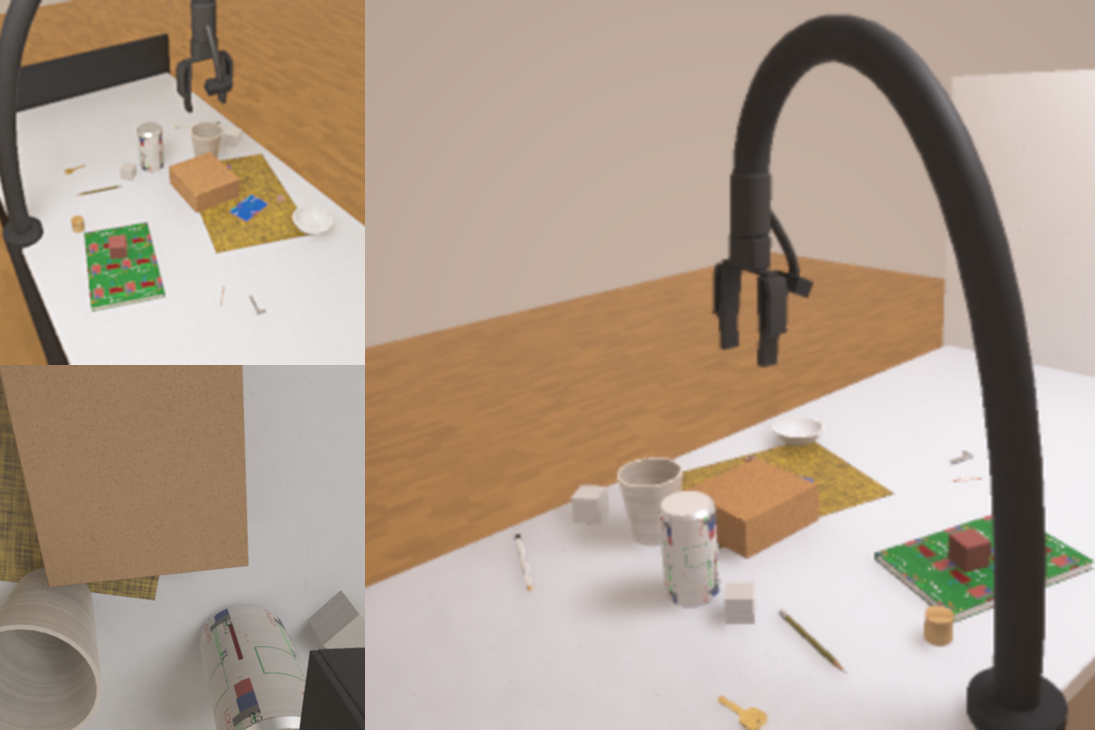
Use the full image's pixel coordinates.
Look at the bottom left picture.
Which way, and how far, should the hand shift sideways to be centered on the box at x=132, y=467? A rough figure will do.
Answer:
Right 1 centimetre
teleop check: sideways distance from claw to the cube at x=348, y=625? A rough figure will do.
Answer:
Right 16 centimetres
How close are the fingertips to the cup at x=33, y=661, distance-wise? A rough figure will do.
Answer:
27 centimetres
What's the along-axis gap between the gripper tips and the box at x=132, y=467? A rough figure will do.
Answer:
19 centimetres
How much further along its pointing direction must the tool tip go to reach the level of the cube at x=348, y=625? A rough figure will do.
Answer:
21 centimetres
